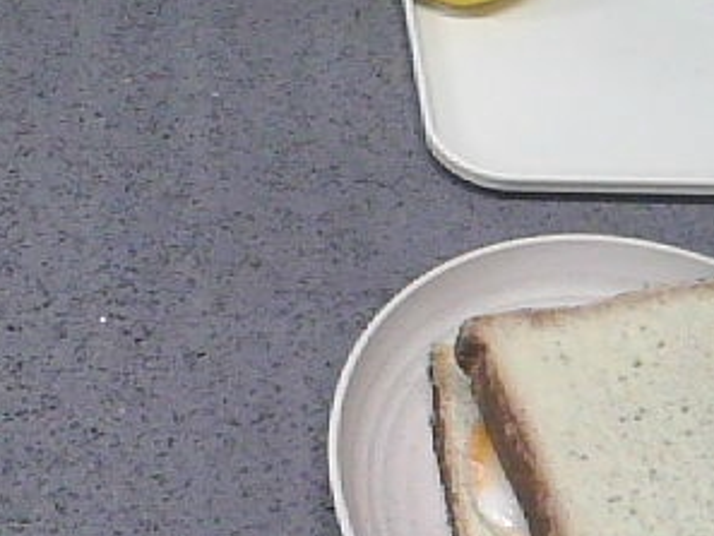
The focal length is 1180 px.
The distance between the lens and the point at (10, 164) is 18.2 in.
The distance from the camera to the point at (135, 265) is 17.1 in.
The z-distance from the camera to the point at (429, 270) is 17.7 in.
Between the point at (599, 162) and the point at (51, 320), the nearer to the camera turns out to be the point at (51, 320).
Straight-line distance, the point at (429, 270) to the point at (10, 164): 6.7 in.
The estimated depth of the point at (611, 289) from the camera is 17.1 in.
The estimated depth of the point at (316, 412) from the camera is 15.7 in.
The estimated distance from the point at (51, 320) to the point at (135, 265) is 1.5 in.
